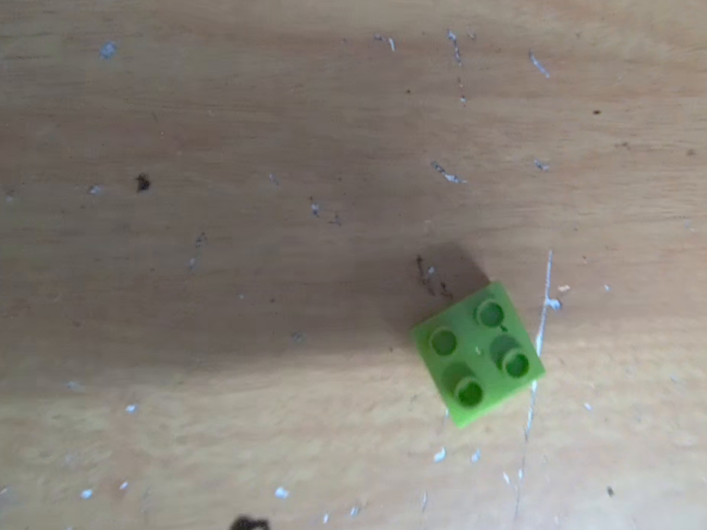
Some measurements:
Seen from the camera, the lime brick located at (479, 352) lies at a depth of 0.151 meters.
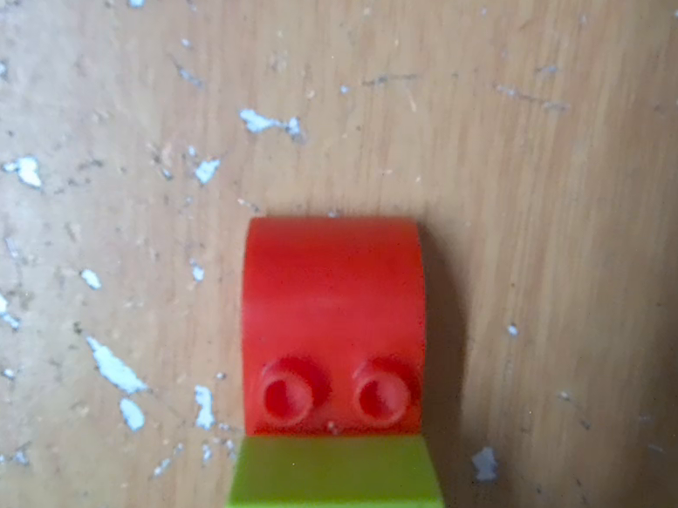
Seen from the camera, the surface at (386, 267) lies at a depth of 0.102 meters.
